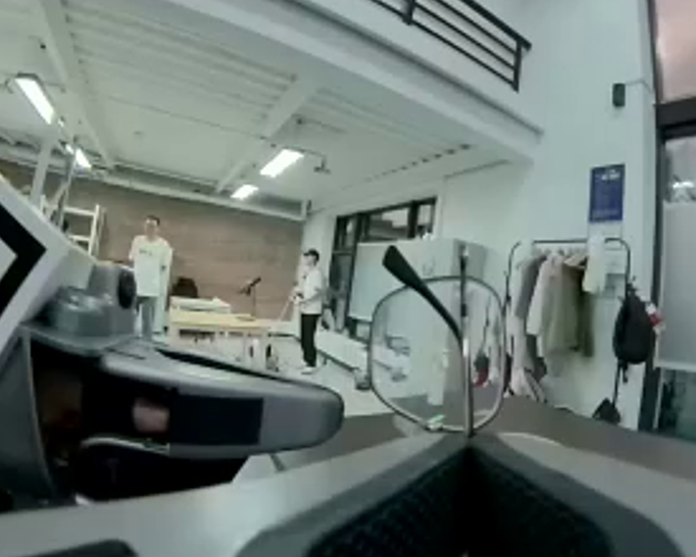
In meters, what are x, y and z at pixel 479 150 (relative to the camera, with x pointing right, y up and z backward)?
(1.273, 1.296, -3.539)

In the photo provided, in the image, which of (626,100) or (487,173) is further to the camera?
(487,173)

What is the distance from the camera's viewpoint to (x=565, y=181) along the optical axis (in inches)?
103.86

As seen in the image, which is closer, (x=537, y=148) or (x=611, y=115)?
(x=611, y=115)

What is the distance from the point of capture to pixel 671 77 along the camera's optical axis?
6.610ft

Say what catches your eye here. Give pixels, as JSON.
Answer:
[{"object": "glasses", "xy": [416, 355]}]

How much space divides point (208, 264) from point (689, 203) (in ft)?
23.200

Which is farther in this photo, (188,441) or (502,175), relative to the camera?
(502,175)

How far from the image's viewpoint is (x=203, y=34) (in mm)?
1999

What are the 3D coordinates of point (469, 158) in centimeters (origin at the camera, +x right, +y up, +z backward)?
(121.1, 125.3, -368.3)

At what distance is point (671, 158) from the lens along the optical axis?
2047 mm

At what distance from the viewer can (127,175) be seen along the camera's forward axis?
6455 mm

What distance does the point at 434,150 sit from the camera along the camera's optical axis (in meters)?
4.044

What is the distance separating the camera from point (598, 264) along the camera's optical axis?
6.854 ft

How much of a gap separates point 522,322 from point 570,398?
69.2 centimetres

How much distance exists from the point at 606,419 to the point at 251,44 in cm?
312.1

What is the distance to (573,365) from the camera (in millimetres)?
2416

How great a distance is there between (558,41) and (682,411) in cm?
335.7
